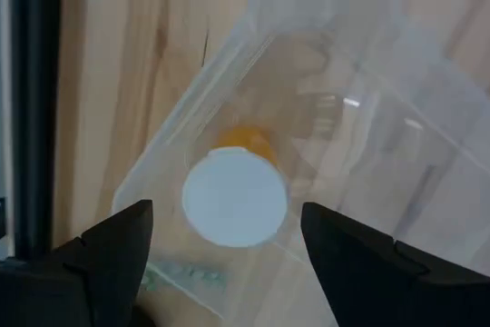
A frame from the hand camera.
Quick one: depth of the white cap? 11.7 centimetres
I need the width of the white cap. 4.2 centimetres
